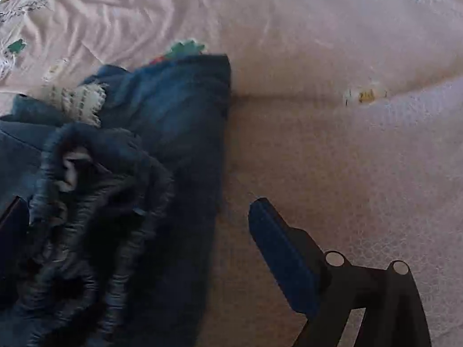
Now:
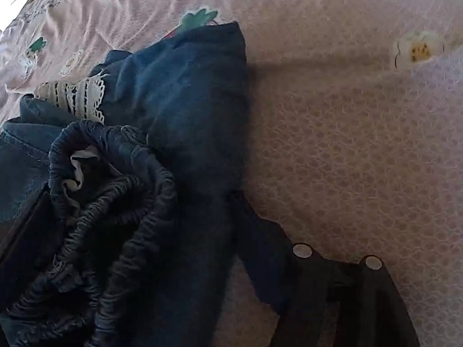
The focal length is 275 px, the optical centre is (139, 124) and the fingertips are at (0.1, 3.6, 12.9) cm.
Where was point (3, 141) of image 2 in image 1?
out of view
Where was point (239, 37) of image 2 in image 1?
[228, 67]
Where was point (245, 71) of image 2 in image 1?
[229, 96]
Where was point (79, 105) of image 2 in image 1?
[75, 109]
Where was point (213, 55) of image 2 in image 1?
[207, 76]
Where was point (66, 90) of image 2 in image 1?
[63, 94]
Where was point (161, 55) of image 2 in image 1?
[164, 70]
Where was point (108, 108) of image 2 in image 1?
[105, 114]
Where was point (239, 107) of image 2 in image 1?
[224, 124]
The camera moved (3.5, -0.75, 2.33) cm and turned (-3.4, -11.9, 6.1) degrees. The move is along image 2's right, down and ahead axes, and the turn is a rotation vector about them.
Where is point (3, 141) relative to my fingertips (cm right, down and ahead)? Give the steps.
In image 1: out of view, so can't triangulate
Estimated depth ≈ 17.6 cm
Right of the camera ≈ -9.5 cm
Down from the camera ≈ 1.2 cm
Offset = (right, down, depth) - fingertips = (-9.5, 1.2, 17.6) - (0.1, 3.6, 12.9) = (-9.6, -2.4, 4.7) cm
Between the fingers? no
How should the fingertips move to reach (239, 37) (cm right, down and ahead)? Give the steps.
In image 1: (228, 67)
Lens distortion: significant, but it mostly cancels in the depth
Corrected for the turn = (228, 67) rotated by (3.4, 11.9, -6.1) degrees = (290, 30)
Parallax in x = 290 - 239 = 51 px
Pixels from centre = 290 - 139 = 151 px
Depth = (focal length · move right - pixels from centre · move ahead) / parallax = (275 · 3.5 - 151 · 2.33) / 51 = (962.5 - 351.83) / 51 = 610.67 / 51 = 12.0 cm
Right of the camera ≈ 4.8 cm
Down from the camera ≈ -4.1 cm
Offset = (right, down, depth) - fingertips = (4.8, -4.1, 12.0) - (0.1, 3.6, 12.9) = (4.7, -7.7, -0.9) cm
Between the fingers? no
